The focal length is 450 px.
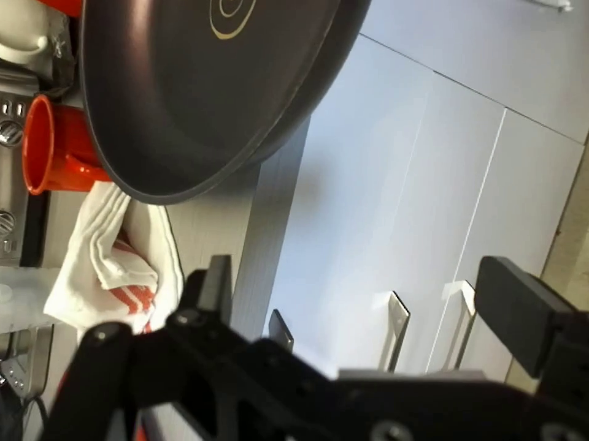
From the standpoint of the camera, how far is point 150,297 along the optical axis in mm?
387

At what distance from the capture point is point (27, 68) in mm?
610

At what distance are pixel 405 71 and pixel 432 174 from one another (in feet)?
0.485

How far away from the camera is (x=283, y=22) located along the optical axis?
0.954 feet

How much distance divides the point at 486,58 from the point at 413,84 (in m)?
0.154

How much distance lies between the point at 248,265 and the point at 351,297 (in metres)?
0.235

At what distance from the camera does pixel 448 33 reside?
0.535 m

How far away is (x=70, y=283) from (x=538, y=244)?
839 mm

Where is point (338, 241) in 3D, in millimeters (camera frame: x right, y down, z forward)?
(48, 23, 500)

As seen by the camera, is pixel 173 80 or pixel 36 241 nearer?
pixel 173 80

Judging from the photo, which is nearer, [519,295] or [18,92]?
[519,295]

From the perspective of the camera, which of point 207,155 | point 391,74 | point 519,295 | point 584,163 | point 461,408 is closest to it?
point 461,408

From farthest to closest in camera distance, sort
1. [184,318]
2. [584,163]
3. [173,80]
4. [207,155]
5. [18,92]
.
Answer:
[584,163] → [18,92] → [173,80] → [207,155] → [184,318]

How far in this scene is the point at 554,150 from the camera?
0.824m

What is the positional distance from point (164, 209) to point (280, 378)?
338 mm

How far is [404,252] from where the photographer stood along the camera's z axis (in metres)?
0.594

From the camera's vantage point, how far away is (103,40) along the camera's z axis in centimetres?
40.1

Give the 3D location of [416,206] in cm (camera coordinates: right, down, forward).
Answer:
(15.4, -1.8, 58.4)

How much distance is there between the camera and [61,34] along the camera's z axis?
1.917ft

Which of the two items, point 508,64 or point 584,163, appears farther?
point 584,163

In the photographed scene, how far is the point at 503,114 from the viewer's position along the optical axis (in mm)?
671

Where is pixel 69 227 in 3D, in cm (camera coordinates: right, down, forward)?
(-30.8, 1.0, 59.8)

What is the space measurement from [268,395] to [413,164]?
1.662 feet
